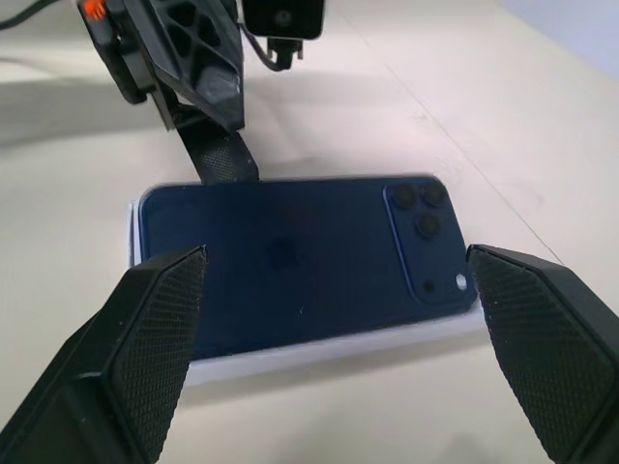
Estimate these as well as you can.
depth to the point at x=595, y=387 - 59mm.
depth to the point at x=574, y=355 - 63mm.
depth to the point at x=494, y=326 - 89mm.
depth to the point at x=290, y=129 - 307mm.
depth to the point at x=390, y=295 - 186mm.
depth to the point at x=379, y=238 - 199mm.
